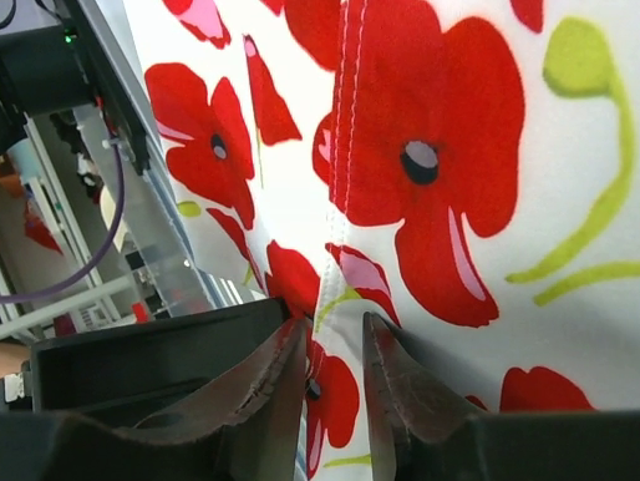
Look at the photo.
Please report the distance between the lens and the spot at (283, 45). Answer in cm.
11.5 centimetres

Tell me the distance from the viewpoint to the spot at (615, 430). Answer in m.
0.031 metres

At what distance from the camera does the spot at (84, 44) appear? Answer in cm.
38.1 centimetres

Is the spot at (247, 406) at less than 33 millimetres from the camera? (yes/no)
No

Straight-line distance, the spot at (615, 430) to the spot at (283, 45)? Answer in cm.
10.5 centimetres

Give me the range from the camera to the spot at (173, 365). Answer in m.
0.170 metres

